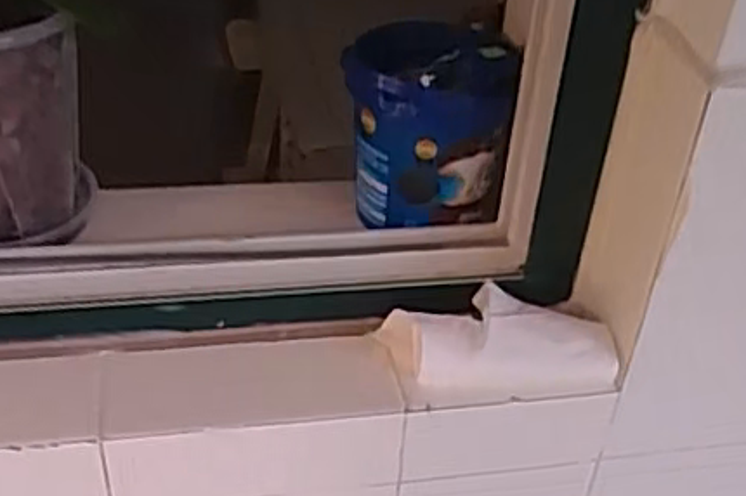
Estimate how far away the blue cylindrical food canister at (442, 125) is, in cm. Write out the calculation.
Edge pixels: (430, 20), (430, 226)
True span ≈ 16.2 cm
Apparent span = 226 − 20 = 206 px
Focal length ≈ 970 px
Depth = focal length × true span / apparent span = 970 × 16.2 / 206 = 76.3 cm
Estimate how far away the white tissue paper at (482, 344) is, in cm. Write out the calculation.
Edge pixels: (386, 352), (610, 334)
True span ≈ 15.9 cm
Apparent span = √((610 − 386)² + (352 − 334)²) = 225 px
Depth = focal length × true span / apparent span = 970 × 15.9 / 225 = 68.5 cm
